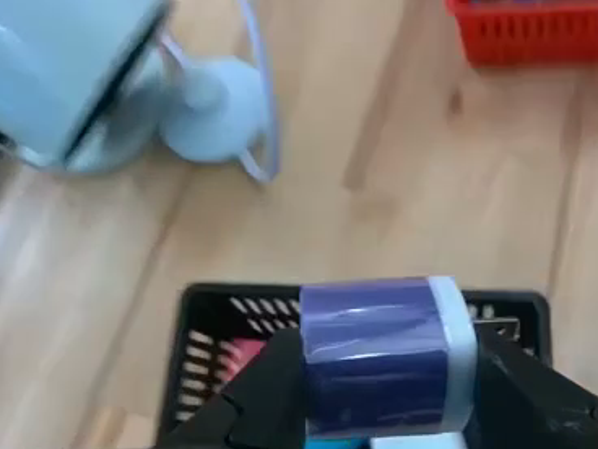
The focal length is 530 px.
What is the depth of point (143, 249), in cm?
29.6
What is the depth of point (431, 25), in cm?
31.6
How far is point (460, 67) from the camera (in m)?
0.304
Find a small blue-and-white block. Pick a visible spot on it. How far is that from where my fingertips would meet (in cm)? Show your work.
Where the fingertips would meet: pixel (404, 354), depth ≈ 11.0 cm
Small blue-and-white block: pixel (377, 355), depth ≈ 9.2 cm
Ahead = object depth − fingertip depth = 9.2 − 11.0 = -1.8 cm
Right of the fingertips ≈ -0.6 cm
Down from the fingertips ≈ -0.3 cm
Total distance = √(ahead² + right² + down²) = √((-1.8)² + (-0.6)² + (-0.3)²) = 1.9 cm
